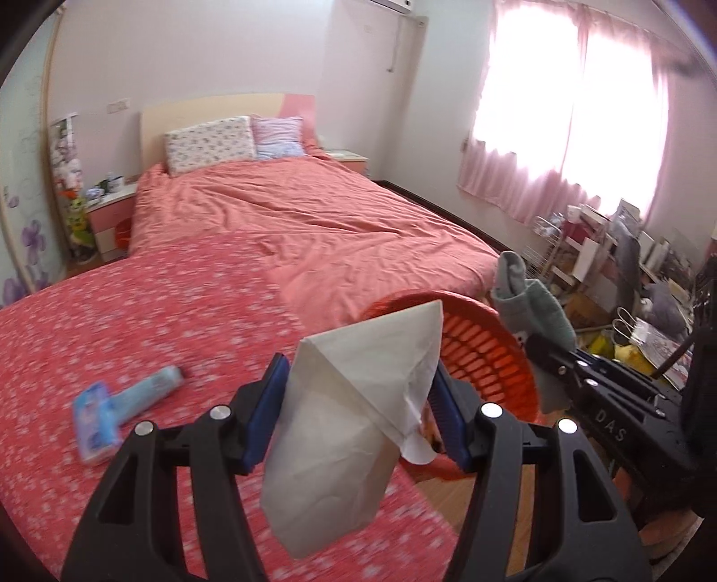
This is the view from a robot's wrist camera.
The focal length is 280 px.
<question>I want to know how far the red flowered bedspread located at (157, 314) is from the camera.</question>
<answer>1 foot.</answer>
<question>How far does pixel (563, 251) sit from the red flowered bedspread located at (157, 314)?</question>
<answer>7 feet.</answer>
<question>Find out if the crumpled white tissue paper located at (354, 421) is farther than 0.4 feet from the camera
Write 1 for yes and 0 for no.</question>
<answer>0</answer>
<question>Which of pixel (563, 251) or the sock located at (529, 309) is the shorter distance from the camera?</question>
<answer>The sock located at (529, 309).</answer>
<question>is the camera less than 5 feet away from pixel (402, 93)
Write 1 for yes and 0 for no.</question>
<answer>0</answer>
<question>How far do you reckon pixel (472, 163) is from the crumpled white tissue paper located at (354, 421)?</question>
<answer>9 feet.</answer>
<question>How far from the camera would you say pixel (316, 112) is?</question>
<answer>7 feet.</answer>
<question>Range to pixel (452, 119)?</question>
<answer>7 feet.</answer>
